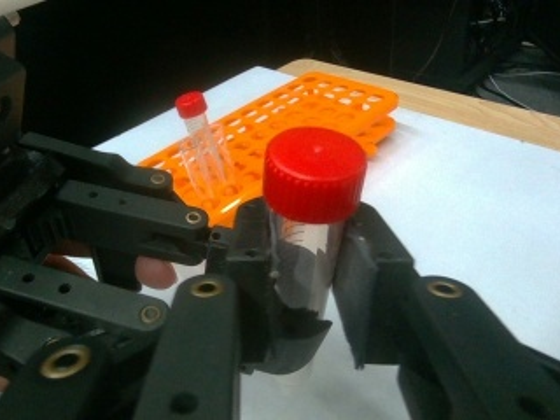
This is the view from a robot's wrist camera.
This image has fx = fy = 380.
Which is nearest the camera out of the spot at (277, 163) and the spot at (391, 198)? Pretty sure it's the spot at (277, 163).
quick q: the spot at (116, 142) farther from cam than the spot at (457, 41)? no
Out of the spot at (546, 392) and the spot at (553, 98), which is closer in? Closer: the spot at (546, 392)
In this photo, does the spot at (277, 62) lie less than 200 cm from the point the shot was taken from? yes
